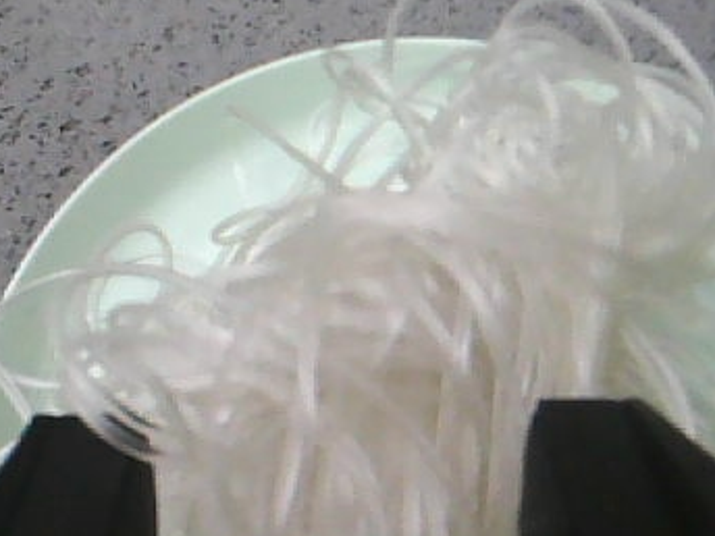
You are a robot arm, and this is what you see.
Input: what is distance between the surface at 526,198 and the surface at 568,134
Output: 17 mm
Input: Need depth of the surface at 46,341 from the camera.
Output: 223 mm
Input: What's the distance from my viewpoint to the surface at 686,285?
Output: 197 mm
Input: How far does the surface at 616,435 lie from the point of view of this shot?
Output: 102 mm
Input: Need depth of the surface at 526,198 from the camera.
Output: 175 mm
